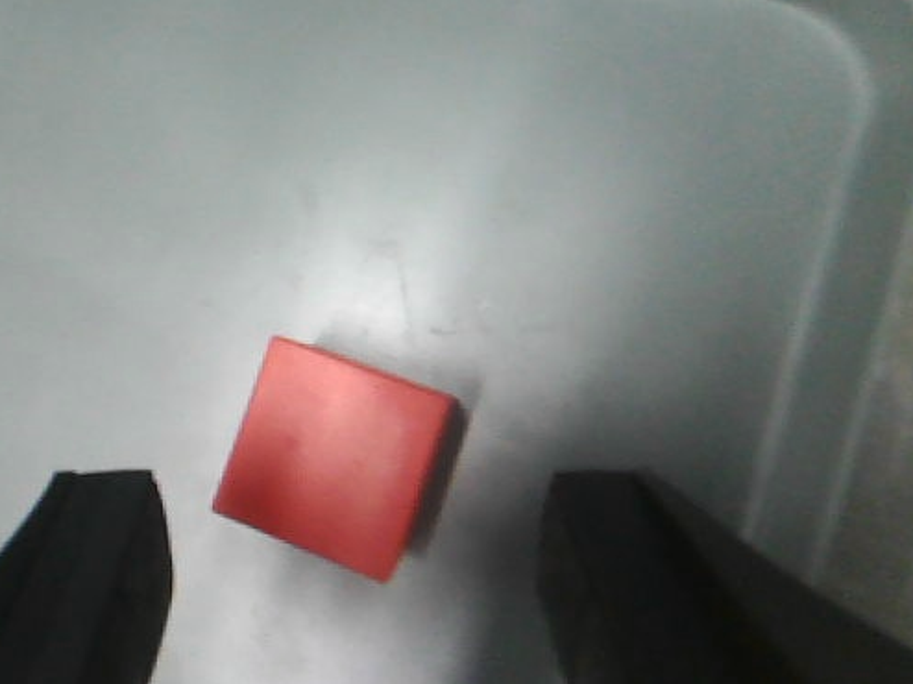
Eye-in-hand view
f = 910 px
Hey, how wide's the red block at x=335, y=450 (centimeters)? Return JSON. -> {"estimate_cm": 3.5}
